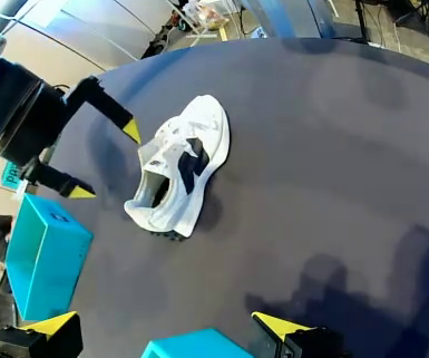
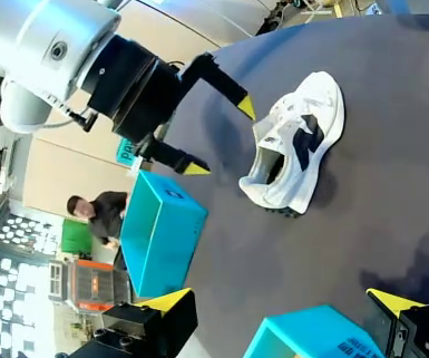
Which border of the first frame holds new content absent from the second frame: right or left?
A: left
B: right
B
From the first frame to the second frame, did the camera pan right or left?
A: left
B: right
A
